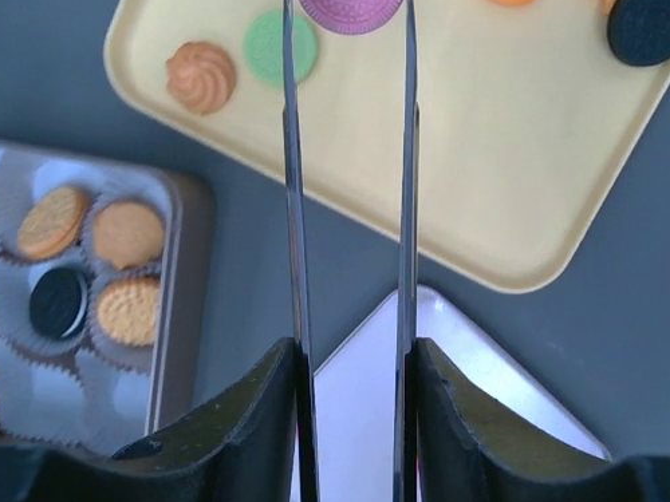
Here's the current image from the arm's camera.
Where along the depth axis is the point at column 78, row 158, counting from the camera?
A: 32.0 cm B: 18.7 cm
=> A
Estimate how far from the lens the point at column 414, row 319 is.
A: 15.7 cm B: 32.5 cm
=> B
Is the point at column 28, row 39 or the point at column 275, row 410 the nearer one?
A: the point at column 275, row 410 B: the point at column 28, row 39
=> A
Depth to the point at column 555, row 297, please.
A: 8.5 cm B: 31.7 cm C: 13.2 cm D: 20.5 cm
=> B
Work out how far the point at column 123, row 192 is from the camera's viewpoint.
A: 33.1 cm B: 66.1 cm C: 131.7 cm
=> A
Depth to the point at column 216, row 226, please.
A: 15.8 cm B: 34.4 cm
=> B
need distance the point at column 555, row 297 to the point at column 123, row 192
A: 27.4 cm B: 16.3 cm
=> A
